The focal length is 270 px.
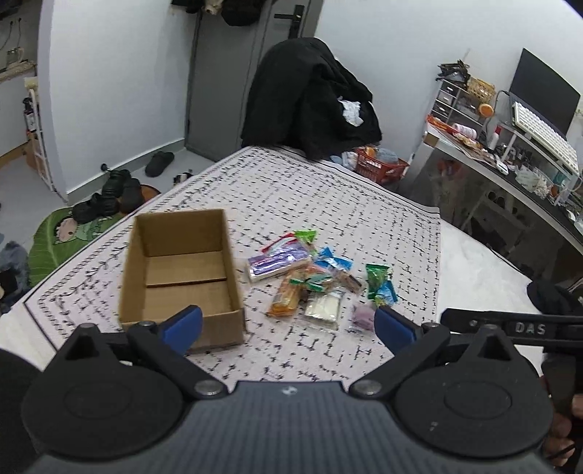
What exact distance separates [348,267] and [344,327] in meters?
0.129

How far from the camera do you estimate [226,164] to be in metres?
0.722

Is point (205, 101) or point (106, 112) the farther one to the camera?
point (205, 101)

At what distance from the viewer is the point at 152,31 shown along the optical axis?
0.983m

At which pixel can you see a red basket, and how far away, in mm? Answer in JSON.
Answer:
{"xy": [383, 166], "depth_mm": 793}

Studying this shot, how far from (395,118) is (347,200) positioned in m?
0.641

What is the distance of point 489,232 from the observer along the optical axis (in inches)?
41.55

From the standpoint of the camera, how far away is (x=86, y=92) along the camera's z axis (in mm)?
880

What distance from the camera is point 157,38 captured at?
1.044 m

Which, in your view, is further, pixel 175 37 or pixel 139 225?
pixel 175 37

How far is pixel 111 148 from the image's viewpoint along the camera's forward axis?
3.976 feet

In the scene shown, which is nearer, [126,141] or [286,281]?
[286,281]

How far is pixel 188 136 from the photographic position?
1.706 metres

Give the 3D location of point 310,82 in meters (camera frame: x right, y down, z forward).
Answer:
(0.067, -0.483, 0.717)

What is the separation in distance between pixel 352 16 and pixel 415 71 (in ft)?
1.247

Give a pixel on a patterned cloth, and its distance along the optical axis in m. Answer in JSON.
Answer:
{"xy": [328, 204], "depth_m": 0.675}

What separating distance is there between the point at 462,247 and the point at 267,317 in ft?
1.976

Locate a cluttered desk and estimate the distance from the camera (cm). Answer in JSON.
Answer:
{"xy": [510, 153], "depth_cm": 70.0}

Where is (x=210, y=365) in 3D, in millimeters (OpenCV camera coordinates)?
(-108, 170, 339)

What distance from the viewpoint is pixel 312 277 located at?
1.360ft

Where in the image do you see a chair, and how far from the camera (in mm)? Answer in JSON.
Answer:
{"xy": [310, 98], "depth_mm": 739}
